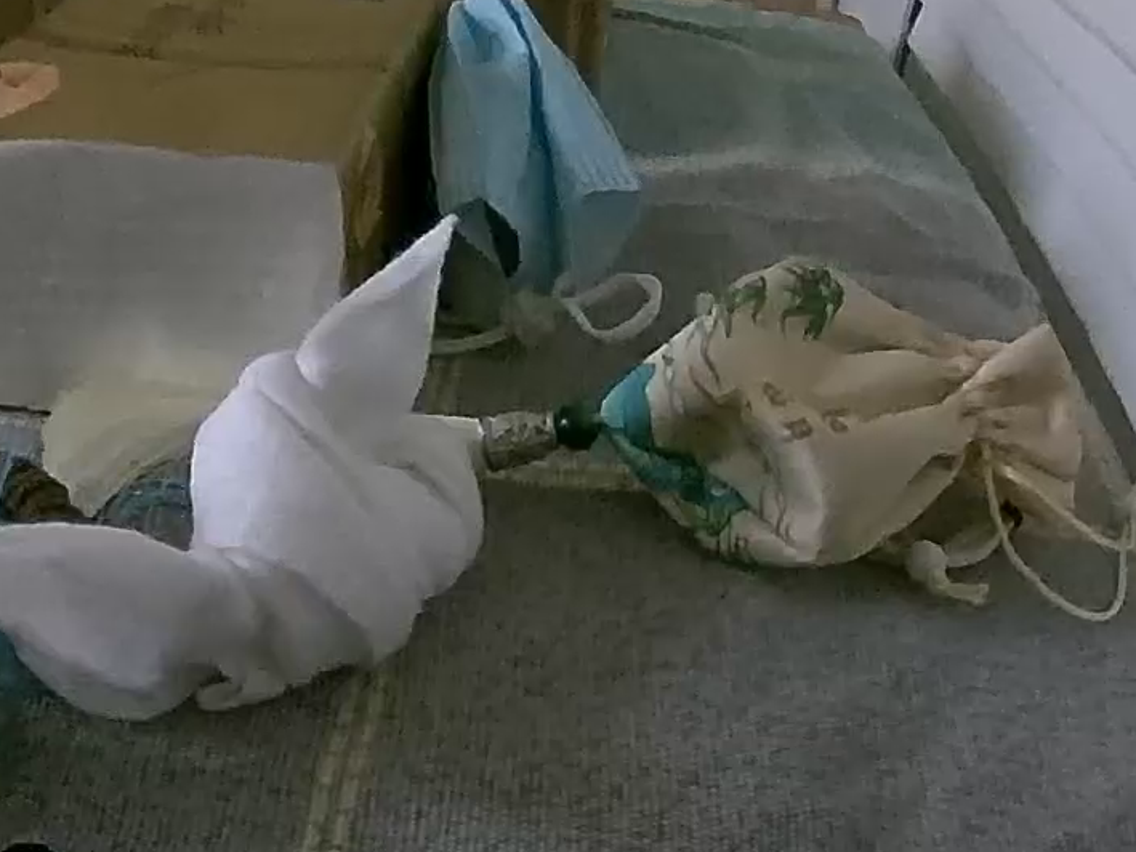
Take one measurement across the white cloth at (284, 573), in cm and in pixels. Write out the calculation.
True span ≈ 4.3 cm
Edges: (197, 431), (343, 668)
Span in pixels = sqrt((343 - 197)^2 + (668 - 431)^2) = 278 px
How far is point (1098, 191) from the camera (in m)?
0.299
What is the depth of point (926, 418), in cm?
19.2
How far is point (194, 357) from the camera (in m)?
0.220
